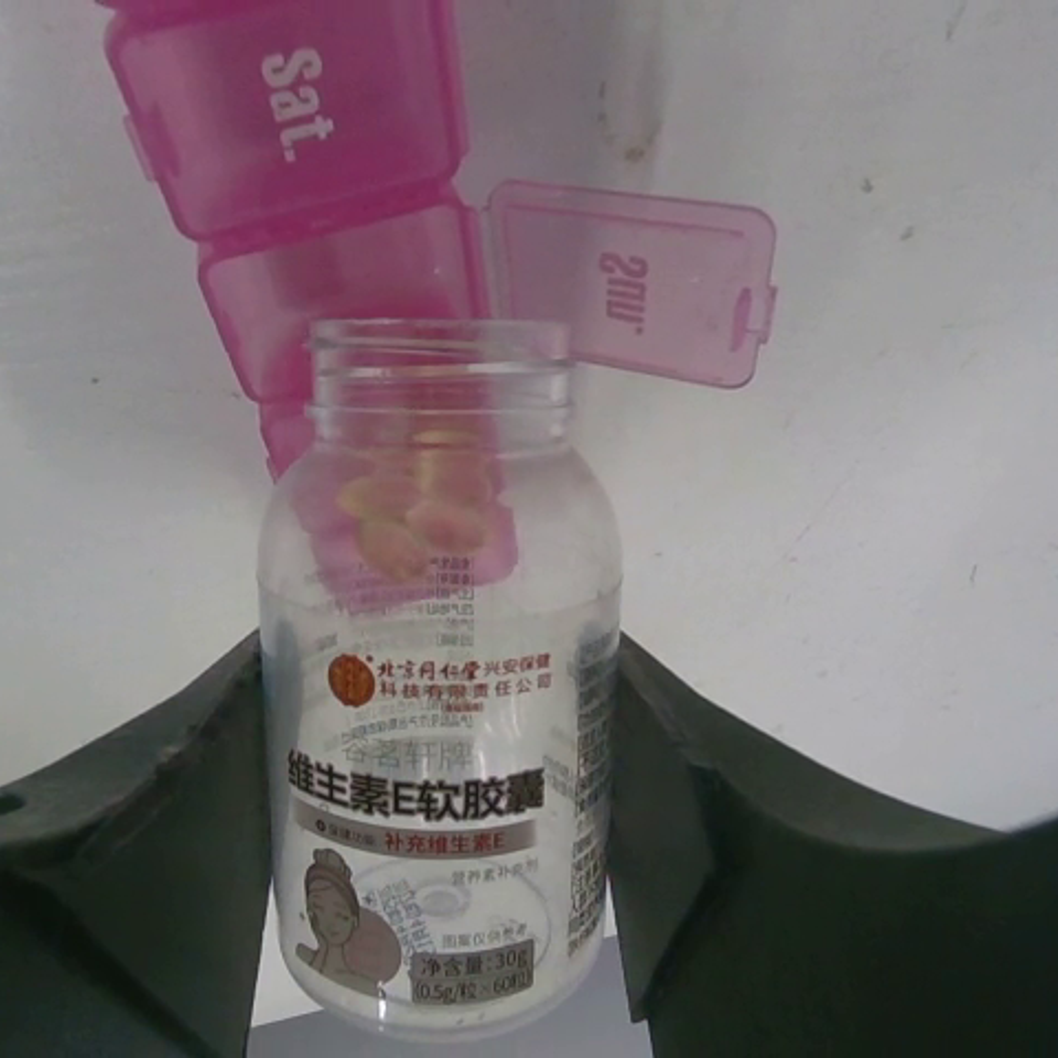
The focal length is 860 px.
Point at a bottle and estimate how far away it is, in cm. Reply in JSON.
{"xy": [439, 571], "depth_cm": 10.0}
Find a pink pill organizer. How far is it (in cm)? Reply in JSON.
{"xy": [298, 126], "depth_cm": 10.2}
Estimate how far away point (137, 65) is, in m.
0.094
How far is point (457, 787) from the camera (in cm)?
10.4
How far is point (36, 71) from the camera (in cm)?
11.2
